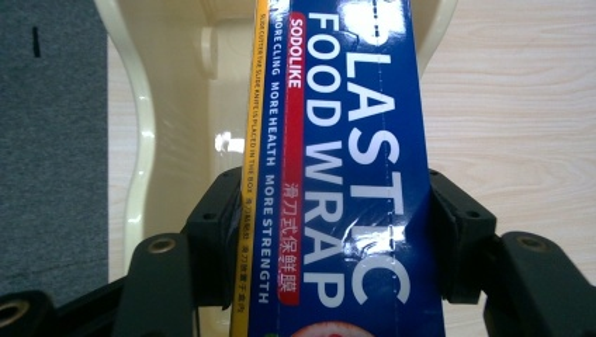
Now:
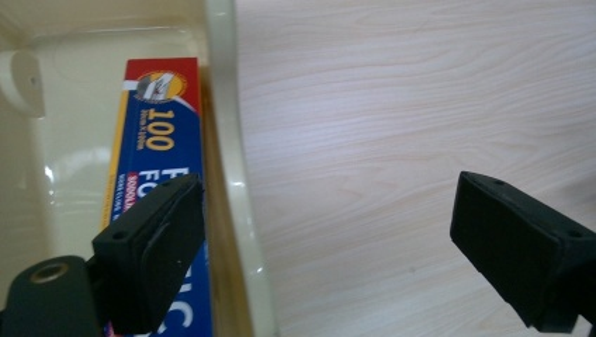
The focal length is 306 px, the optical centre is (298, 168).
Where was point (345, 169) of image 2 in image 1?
[442, 159]
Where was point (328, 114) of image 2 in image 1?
[434, 110]
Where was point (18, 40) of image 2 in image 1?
[211, 20]
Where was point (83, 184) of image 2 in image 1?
[236, 136]
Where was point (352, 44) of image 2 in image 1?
[463, 52]
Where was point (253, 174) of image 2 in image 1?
hidden
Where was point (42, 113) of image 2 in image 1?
[216, 76]
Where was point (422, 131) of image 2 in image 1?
[516, 137]
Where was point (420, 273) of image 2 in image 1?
hidden
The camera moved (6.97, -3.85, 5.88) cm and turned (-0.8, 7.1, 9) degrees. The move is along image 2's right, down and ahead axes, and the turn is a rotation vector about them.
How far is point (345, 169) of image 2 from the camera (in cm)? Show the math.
Match in image 1: (442, 159)
Lens distortion: small
Without the rotation = (442, 159) rotated by (0.8, -7.1, -9) degrees = (395, 137)
Disparity in x = 395 − 345 = 50 px
Pixels from centre = 395 − 298 = 97 px
Depth = (focal length × move right − pixels from centre × move ahead) ÷ disparity = (306 × 6.97 − 97 × 5.88) ÷ 50 = (2132.82 − 570.36) ÷ 50 = 1562.46 ÷ 50 = 31.2 cm
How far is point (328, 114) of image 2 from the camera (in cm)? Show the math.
Match in image 1: (434, 110)
Lens distortion: small
Without the rotation = (434, 110) rotated by (0.8, -7.1, -9) degrees = (381, 91)
Disparity in x = 381 − 328 = 53 px
Pixels from centre = 381 − 298 = 83 px
Depth = (focal length × move right − pixels from centre × move ahead) ÷ disparity = (306 × 6.97 − 83 × 5.88) ÷ 53 = (2132.82 − 488.04) ÷ 53 = 1644.78 ÷ 53 = 31.0 cm
